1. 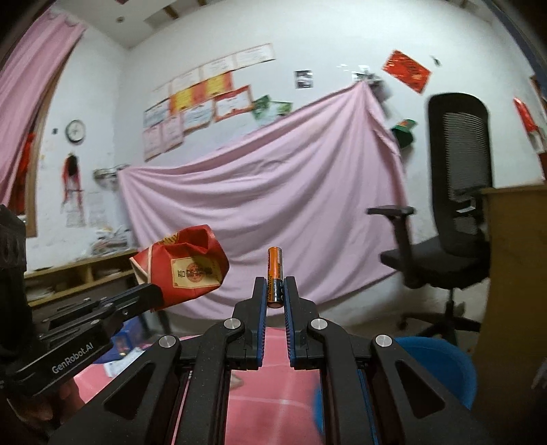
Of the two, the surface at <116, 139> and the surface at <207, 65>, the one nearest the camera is the surface at <207, 65>.
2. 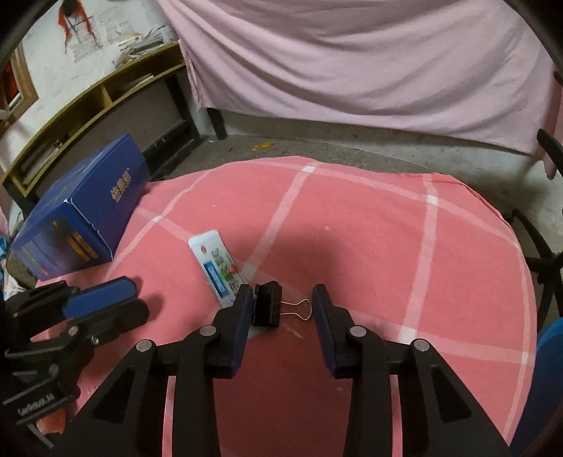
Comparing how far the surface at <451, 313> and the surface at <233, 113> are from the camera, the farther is the surface at <233, 113>.
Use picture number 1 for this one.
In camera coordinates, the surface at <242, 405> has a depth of 0.20 m.
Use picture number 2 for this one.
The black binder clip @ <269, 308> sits 0.11 m from the camera.
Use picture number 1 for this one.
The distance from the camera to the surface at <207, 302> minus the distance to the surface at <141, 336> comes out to 0.80 m.
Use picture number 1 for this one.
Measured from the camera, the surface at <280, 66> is 1.11 m away.
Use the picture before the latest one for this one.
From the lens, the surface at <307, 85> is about 1.09 m away.
